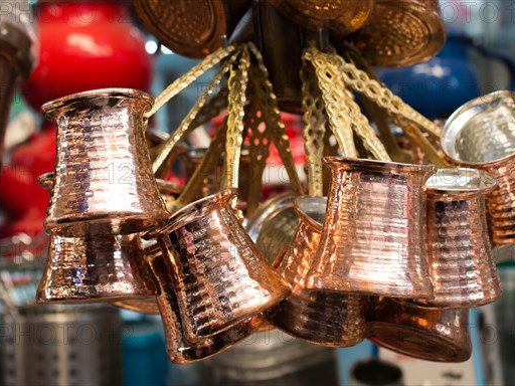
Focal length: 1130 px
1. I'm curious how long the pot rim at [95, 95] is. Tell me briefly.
67 mm or so.
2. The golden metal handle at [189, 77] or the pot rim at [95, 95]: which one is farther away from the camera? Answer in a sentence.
I think the golden metal handle.
